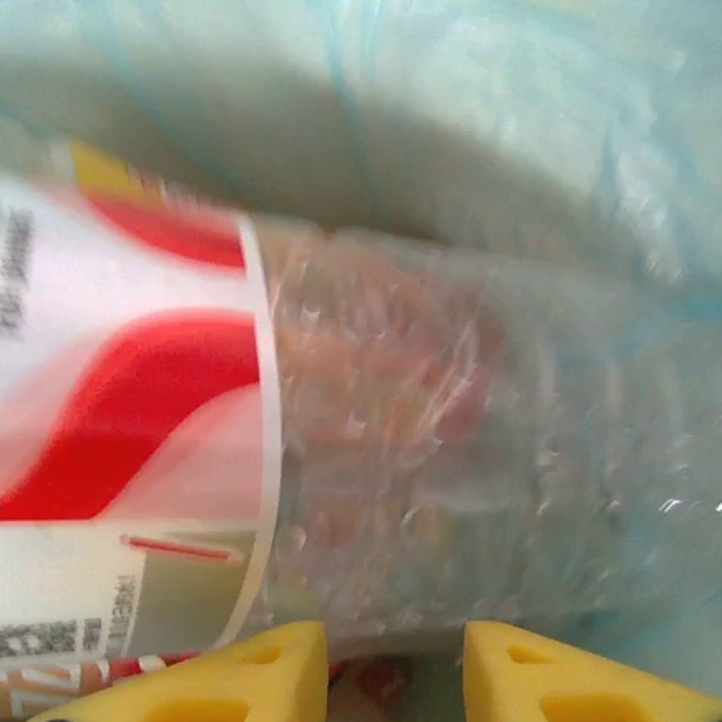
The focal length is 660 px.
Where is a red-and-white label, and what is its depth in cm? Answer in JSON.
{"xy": [70, 380], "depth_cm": 6.4}
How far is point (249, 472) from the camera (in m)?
0.072
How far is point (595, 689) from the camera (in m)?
0.070
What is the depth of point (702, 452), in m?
0.125
